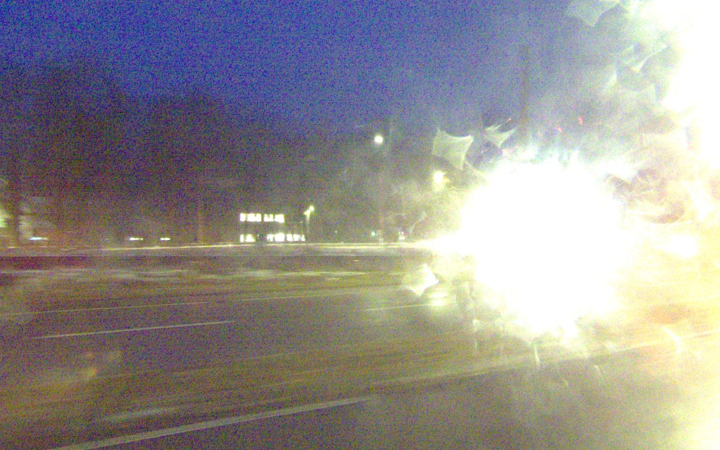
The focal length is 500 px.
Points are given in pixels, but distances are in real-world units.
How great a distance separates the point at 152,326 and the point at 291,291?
553 centimetres

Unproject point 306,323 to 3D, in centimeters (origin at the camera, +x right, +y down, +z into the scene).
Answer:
(-92, 162, 847)

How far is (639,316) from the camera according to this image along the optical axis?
30.3 ft

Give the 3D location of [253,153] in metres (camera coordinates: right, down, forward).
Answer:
(-12.80, -8.31, 59.39)

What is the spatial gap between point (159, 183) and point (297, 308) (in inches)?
1567

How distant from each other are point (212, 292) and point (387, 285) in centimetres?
549

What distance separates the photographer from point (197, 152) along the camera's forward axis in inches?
1926

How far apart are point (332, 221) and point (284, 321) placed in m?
52.8

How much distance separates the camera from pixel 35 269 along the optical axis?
43.8 ft

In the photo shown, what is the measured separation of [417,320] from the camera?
9041 mm

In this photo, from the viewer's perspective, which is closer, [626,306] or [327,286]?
[626,306]

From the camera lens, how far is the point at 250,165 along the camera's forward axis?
5926cm

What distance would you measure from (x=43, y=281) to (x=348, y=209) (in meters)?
52.3

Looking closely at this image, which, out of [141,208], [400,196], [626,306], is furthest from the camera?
[141,208]

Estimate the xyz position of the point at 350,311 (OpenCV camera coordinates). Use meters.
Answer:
(-0.19, 1.60, 9.59)

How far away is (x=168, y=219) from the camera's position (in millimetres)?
47097

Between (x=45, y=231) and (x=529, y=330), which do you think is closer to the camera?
(x=529, y=330)

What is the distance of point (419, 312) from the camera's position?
9.94 m

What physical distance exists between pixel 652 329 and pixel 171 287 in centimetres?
1008

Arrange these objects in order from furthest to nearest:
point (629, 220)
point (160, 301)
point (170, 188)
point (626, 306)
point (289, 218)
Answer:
1. point (629, 220)
2. point (289, 218)
3. point (170, 188)
4. point (160, 301)
5. point (626, 306)

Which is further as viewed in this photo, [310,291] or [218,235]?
[218,235]

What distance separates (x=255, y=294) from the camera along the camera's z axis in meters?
12.7

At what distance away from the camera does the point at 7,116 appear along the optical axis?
4572 centimetres
